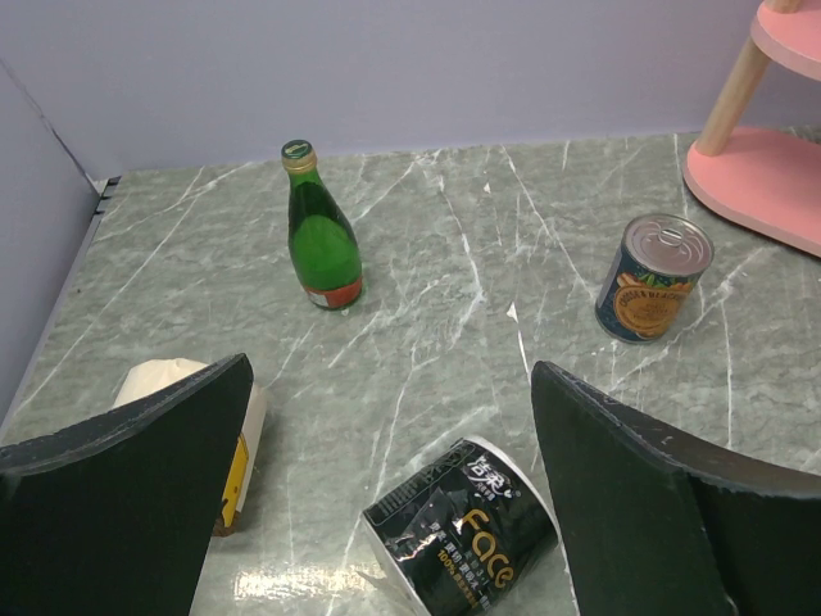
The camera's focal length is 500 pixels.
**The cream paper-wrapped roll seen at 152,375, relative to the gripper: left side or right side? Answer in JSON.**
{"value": "left"}

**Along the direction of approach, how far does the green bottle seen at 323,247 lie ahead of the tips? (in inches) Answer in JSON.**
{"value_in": 10}

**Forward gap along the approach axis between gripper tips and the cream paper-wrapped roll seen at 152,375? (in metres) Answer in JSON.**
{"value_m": 0.12}

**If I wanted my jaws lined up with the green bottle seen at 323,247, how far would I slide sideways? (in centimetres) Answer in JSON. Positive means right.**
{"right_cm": -8}

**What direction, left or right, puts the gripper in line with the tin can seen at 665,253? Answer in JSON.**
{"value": "right"}

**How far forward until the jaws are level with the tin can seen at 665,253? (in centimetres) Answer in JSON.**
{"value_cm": 23}

